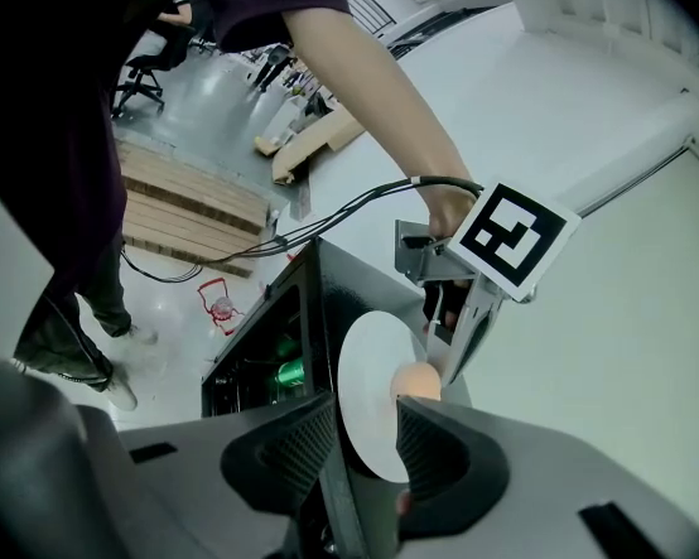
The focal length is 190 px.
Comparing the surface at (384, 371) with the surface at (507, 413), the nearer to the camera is the surface at (384, 371).
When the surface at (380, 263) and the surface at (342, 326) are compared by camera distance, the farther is the surface at (380, 263).
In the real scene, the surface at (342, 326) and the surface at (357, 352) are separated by 25 millimeters, point to point.
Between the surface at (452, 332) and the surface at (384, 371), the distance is 69 millimeters.
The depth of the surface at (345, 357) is 136 millimeters.
